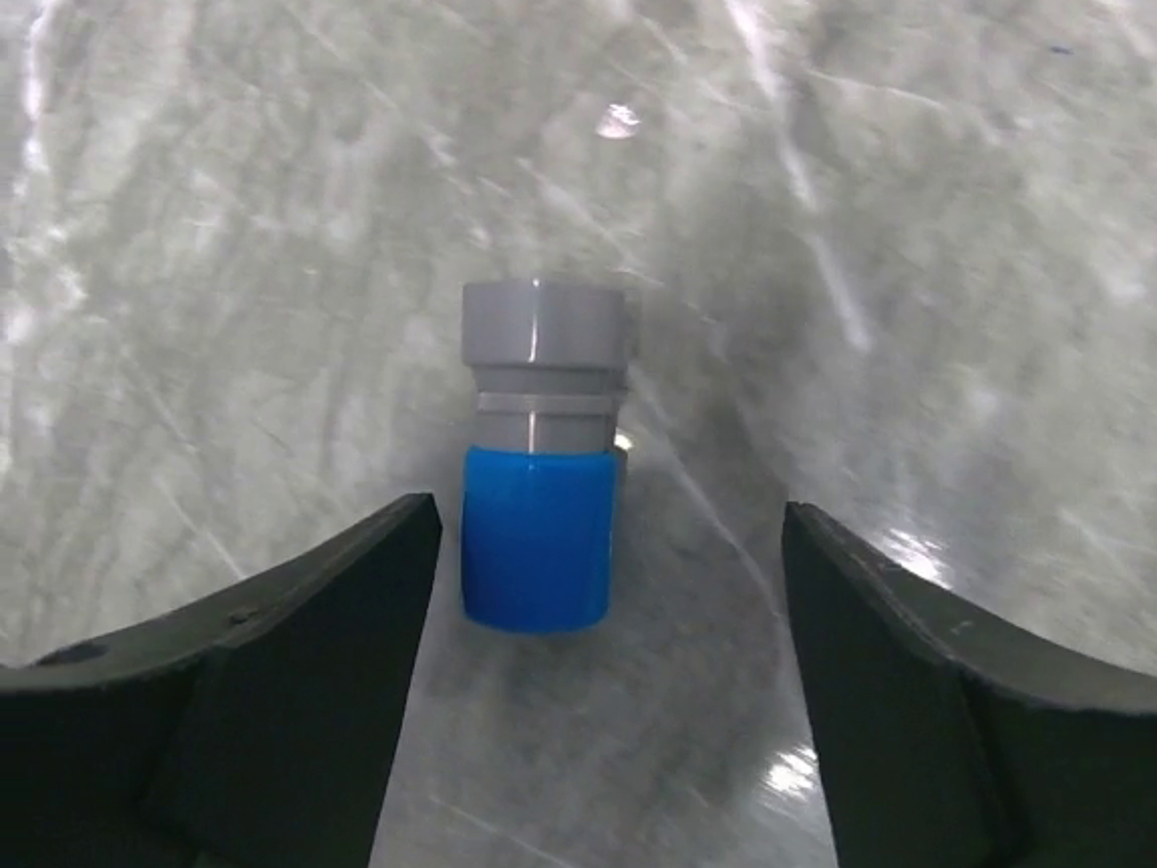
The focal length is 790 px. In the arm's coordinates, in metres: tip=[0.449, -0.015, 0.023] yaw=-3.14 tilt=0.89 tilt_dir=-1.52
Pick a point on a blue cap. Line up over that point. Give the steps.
Blue cap: pixel (538, 508)
Going straight down, the gripper lands at: (610, 517)
Offset right in the picture ~ -0.011 m
Offset up in the picture ~ 0.003 m
Picture right, in the arm's axes = (cos(yaw), sin(yaw)) = (cos(-3.14), sin(-3.14)) = (-1.000, -0.002)
Picture up, in the arm's axes = (-sin(yaw), cos(yaw)) = (0.002, -1.000)
Move = offset right * picture right + offset up * picture up = -0.011 * (-1.000, -0.002) + 0.003 * (0.002, -1.000) = (0.011, -0.003) m
Goal = tip + move = (0.449, -0.015) + (0.011, -0.003) = (0.460, -0.018) m
Distance to move = sqrt(0.011**2 + (-0.003)**2) = 0.011 m
Already lined up (within 0.02 m)? 0.011 < 0.02, so yes
